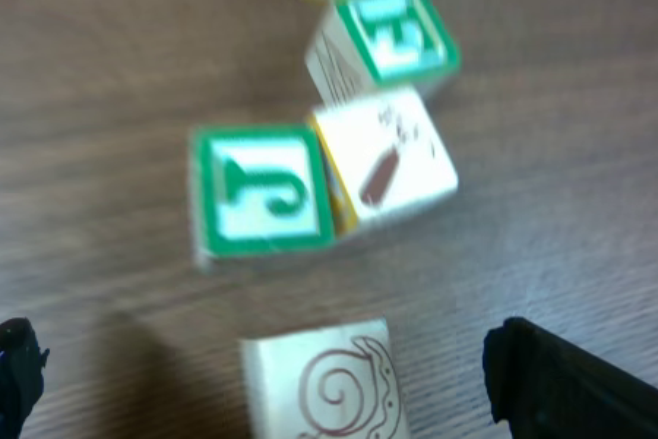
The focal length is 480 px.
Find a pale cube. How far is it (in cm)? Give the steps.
Location: (391, 169)
Edges: (369, 97), (400, 216)
Size in pixels = √((400 − 369)² + (216 − 97)²) = 123 px
Physical size ≈ 3.1 cm
Depth = focal length × physical size ÷ size in pixels = 480 × 3.1 ÷ 123 = 12.1 cm
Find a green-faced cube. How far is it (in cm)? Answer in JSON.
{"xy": [383, 46], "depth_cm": 12.9}
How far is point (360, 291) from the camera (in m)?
0.14
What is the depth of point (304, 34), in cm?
16.3
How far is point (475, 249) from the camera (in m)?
0.15
